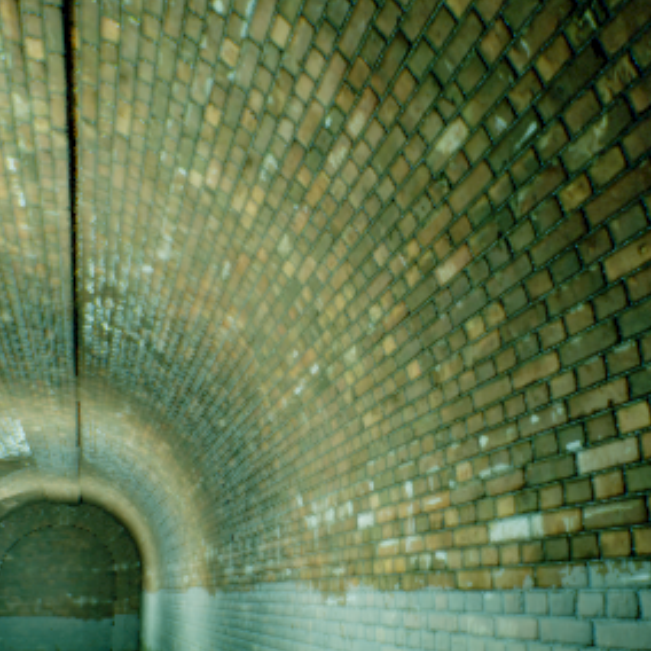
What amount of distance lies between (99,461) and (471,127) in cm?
1302

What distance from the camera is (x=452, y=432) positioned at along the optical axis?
3253 mm

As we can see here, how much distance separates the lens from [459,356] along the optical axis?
317 cm

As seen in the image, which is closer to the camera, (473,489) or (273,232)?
(473,489)

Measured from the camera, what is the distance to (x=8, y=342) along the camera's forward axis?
7.73 m

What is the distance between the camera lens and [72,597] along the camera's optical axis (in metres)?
20.7

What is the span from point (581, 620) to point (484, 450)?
851mm

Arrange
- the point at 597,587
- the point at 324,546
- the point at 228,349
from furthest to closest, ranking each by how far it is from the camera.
1. the point at 228,349
2. the point at 324,546
3. the point at 597,587

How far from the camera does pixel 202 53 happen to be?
3.59 metres

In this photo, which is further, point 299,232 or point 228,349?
point 228,349

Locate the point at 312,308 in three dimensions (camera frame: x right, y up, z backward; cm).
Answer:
(-6, 8, -446)

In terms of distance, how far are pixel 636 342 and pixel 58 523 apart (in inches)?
844

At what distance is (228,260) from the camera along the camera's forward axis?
16.3ft

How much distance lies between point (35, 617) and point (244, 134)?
66.5 ft

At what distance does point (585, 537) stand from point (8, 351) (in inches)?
279

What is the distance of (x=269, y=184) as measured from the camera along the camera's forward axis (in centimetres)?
405

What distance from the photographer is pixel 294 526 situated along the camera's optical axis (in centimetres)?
569

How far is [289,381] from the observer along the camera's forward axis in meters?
5.26

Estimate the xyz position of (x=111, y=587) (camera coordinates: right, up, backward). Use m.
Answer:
(-6.24, -7.76, -21.02)

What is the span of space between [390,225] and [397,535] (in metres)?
1.60

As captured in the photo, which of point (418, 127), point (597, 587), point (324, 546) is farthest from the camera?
point (324, 546)

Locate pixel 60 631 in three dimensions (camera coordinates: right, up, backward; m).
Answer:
(-7.46, -8.74, -20.26)

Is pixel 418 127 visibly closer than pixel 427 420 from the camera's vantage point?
Yes
